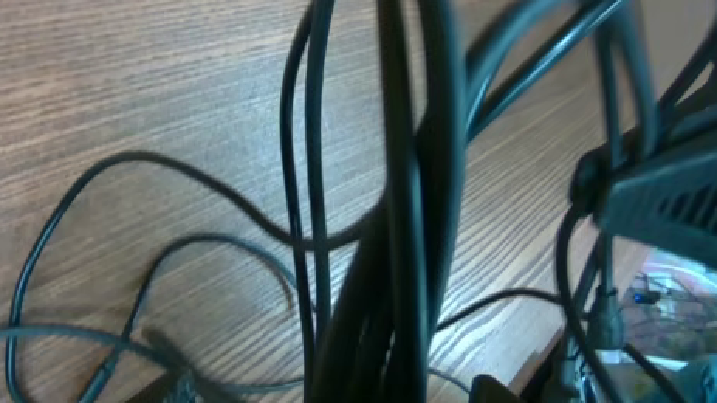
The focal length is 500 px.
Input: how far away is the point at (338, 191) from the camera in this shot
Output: 0.309 m, roughly.
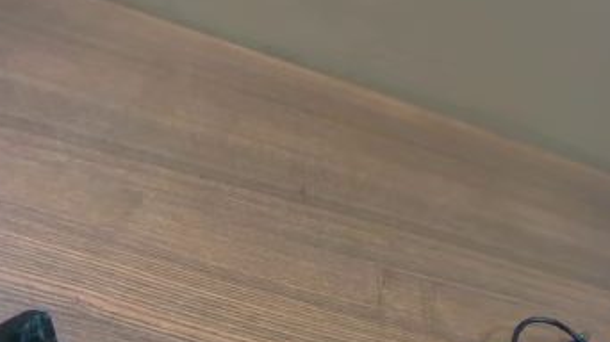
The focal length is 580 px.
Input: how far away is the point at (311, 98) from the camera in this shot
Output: 0.566 m, roughly.
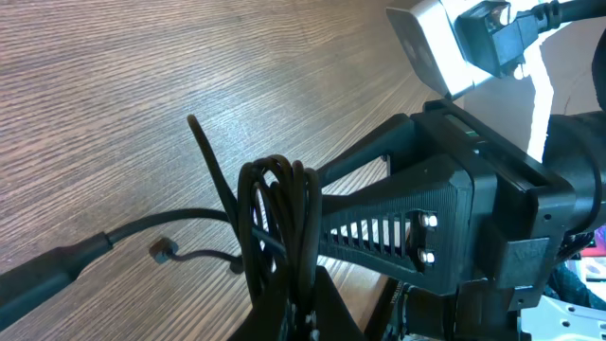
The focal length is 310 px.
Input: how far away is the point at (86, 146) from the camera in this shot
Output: 0.193 m, roughly.
